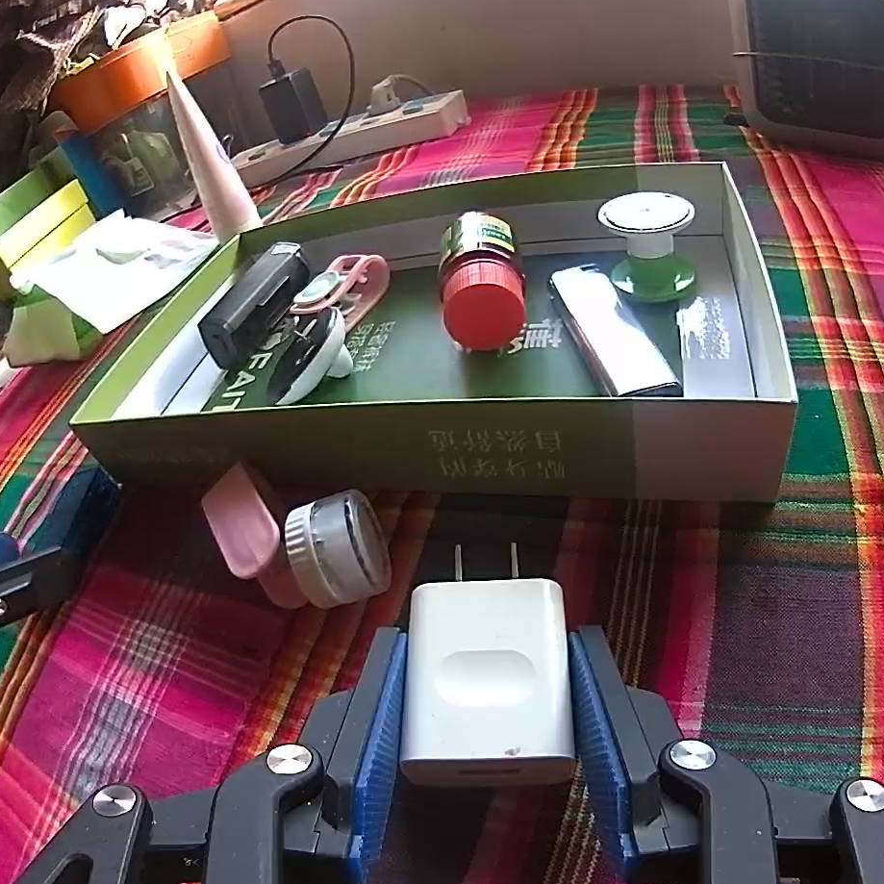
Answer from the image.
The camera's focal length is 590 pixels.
the white charger plug near [488, 686] est. width (cm) = 3
spatial distance the white charger plug near [488, 686] to the green box near [162, 417] (cm) = 13
deeper of the small heater and the white charger plug near [488, 686] = small heater
